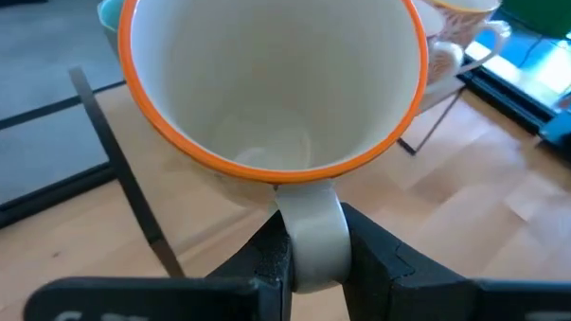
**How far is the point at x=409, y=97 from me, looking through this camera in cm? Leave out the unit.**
9.1

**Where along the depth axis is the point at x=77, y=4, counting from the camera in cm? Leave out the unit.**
203.0

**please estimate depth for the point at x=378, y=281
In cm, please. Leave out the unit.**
6.4

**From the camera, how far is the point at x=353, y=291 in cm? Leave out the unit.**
8.1

